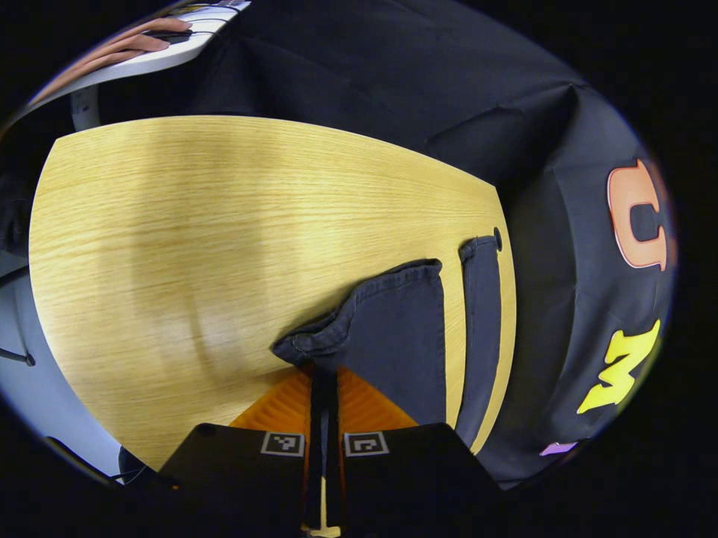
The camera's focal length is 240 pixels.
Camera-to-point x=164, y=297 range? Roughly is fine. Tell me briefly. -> Roughly 0.09 m.
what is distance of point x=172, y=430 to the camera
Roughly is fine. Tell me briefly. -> It's roughly 0.08 m from the lens.
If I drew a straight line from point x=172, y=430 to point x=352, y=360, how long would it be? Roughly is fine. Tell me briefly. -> Best guess: 0.14 m.
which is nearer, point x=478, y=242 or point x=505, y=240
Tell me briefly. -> Should be point x=478, y=242.
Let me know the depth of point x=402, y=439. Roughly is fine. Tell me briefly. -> Roughly 0.06 m.
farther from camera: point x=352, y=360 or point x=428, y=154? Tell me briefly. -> My answer is point x=428, y=154.
